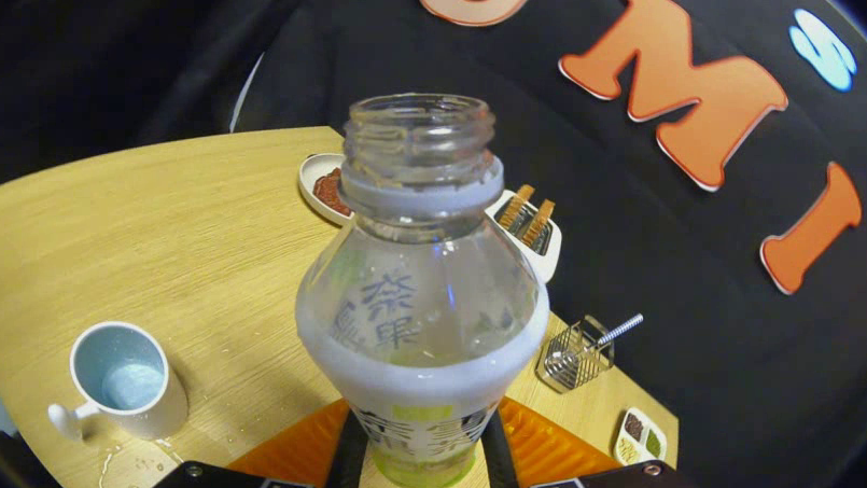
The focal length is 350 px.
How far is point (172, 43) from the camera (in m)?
0.536
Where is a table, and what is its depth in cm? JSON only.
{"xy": [181, 219], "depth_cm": 38.9}
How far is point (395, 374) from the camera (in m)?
0.071
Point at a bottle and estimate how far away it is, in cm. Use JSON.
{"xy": [420, 284], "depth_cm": 7.3}
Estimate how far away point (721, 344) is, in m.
0.484
